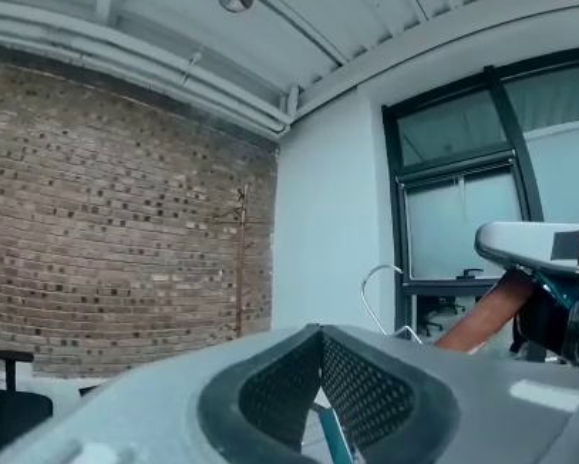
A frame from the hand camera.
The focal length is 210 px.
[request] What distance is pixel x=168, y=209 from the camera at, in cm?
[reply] 147.3cm
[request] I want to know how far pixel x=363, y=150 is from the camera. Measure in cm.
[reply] 138.6cm
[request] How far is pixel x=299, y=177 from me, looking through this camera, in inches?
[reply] 74.1in
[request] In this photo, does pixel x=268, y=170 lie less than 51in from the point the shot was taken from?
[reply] No
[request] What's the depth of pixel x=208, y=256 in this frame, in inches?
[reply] 64.7in
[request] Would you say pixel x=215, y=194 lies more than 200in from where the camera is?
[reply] No
